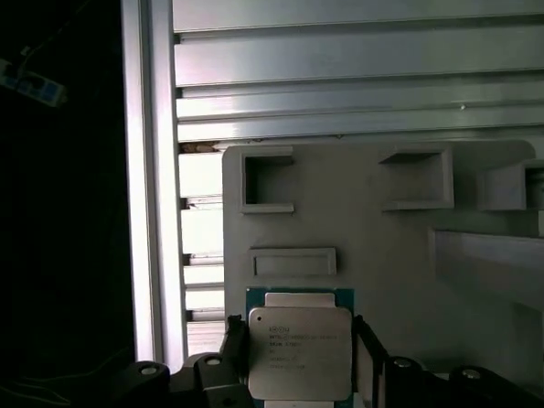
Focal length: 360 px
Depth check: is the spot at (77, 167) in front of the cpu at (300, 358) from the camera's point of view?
Nope.
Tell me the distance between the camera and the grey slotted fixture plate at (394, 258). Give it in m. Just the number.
0.245
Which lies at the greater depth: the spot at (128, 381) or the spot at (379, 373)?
spot at (379, 373)
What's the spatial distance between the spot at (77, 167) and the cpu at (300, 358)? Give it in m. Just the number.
1.118
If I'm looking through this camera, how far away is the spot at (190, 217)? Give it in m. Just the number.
0.256
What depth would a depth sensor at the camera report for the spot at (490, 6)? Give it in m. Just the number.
0.255
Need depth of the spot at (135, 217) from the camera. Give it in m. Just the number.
0.255
